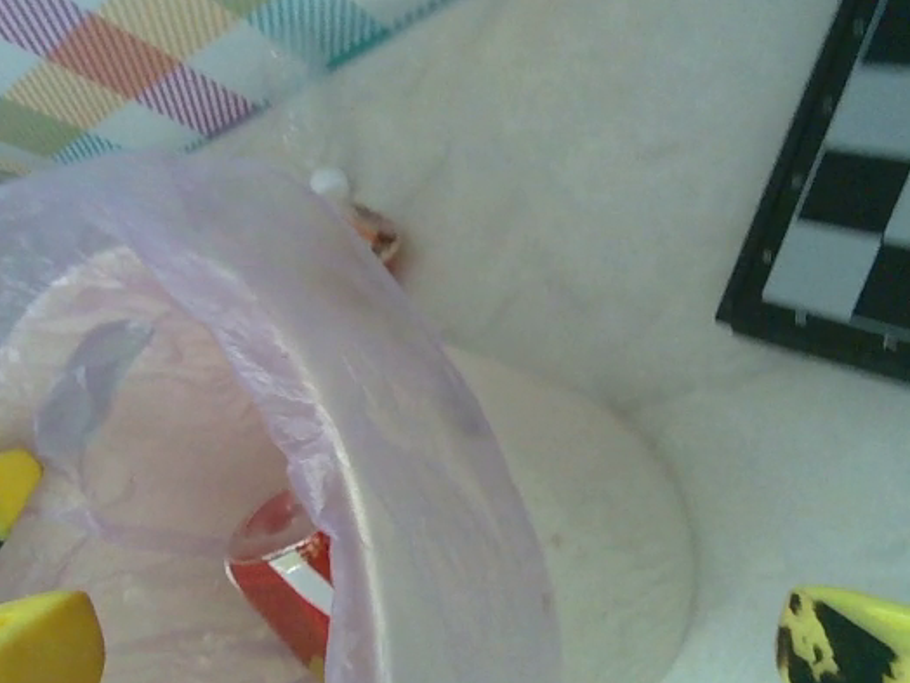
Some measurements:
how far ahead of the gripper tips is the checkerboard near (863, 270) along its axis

24.3 cm or so.

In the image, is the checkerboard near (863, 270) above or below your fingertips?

The checkerboard near (863, 270) appears above the fingertips in the image.

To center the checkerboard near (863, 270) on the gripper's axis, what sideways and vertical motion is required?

Shift 20.6 cm to the right and 2.8 cm down.

